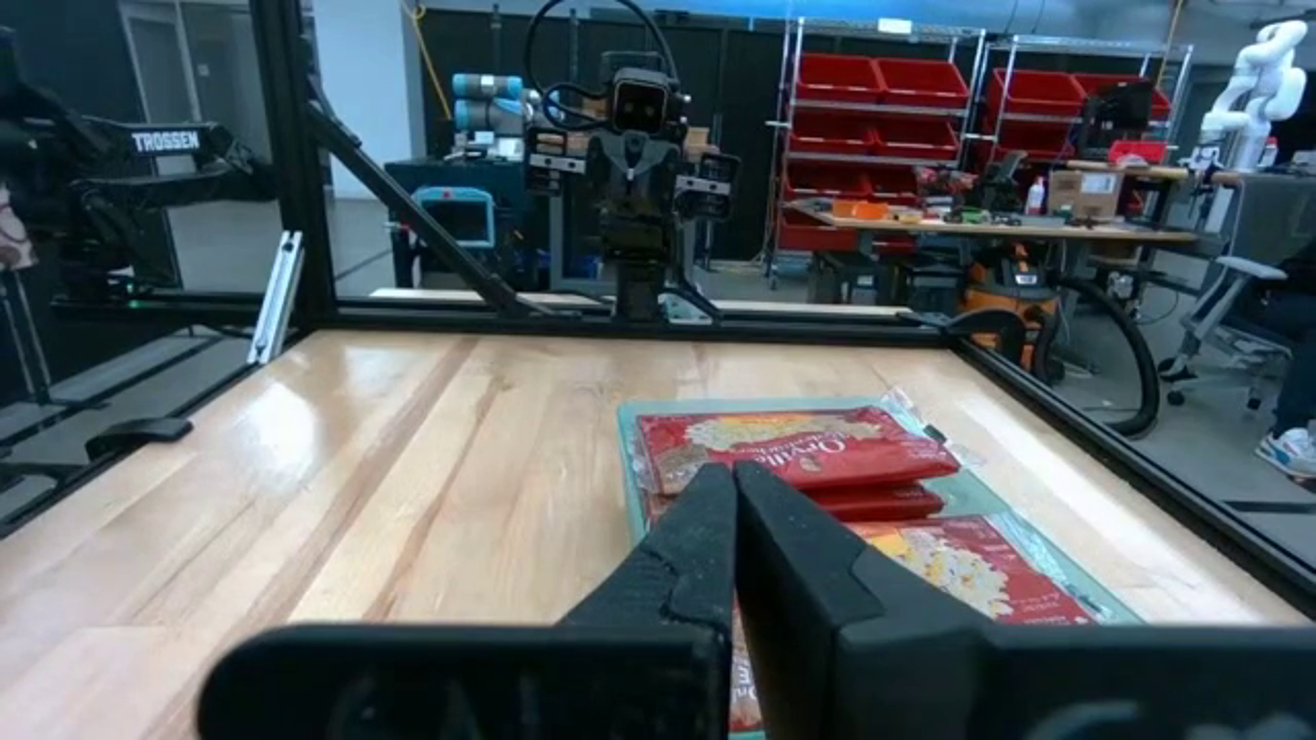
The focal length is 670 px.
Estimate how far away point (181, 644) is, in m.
0.308
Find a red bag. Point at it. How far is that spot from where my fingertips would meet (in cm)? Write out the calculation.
Where the fingertips would meet: at (725, 488), depth: about 10.9 cm
Red bag: at (829, 449), depth: about 36.5 cm
Ahead = object depth - fingertip depth = 36.5 - 10.9 = 25.6 cm
Right of the fingertips: about 8.2 cm
Down from the fingertips: about 2.2 cm
Total distance = sqrt(ahead^2 + right^2 + down^2) = sqrt(25.6^2 + 8.2^2 + 2.2^2) = 27.0 cm
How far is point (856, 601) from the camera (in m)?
0.062
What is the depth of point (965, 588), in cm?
26.5
